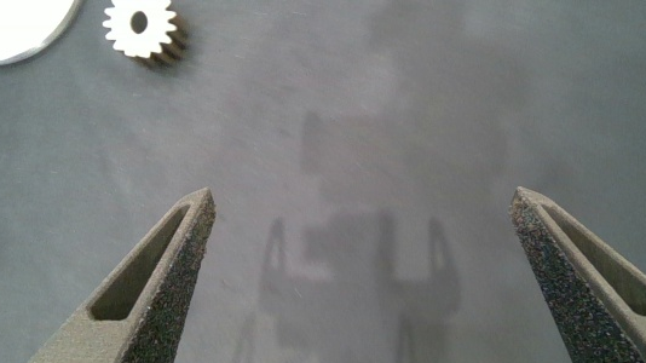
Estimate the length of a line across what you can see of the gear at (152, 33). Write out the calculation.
Real size: about 4.6 cm
Opposite edges: (108, 33), (186, 33)
Size in the image = 186 - 108 = 78 px
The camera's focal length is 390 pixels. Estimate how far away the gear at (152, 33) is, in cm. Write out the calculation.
Depth = focal length * real size / size in the image = 390 * 4.6 / 78 = 23.0 cm
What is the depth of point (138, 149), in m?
0.266
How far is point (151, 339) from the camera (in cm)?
8.2
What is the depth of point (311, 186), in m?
0.259
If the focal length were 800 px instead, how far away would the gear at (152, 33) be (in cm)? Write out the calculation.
Depth = focal length * real size / size in the image = 800 * 4.6 / 78 = 47.2 cm
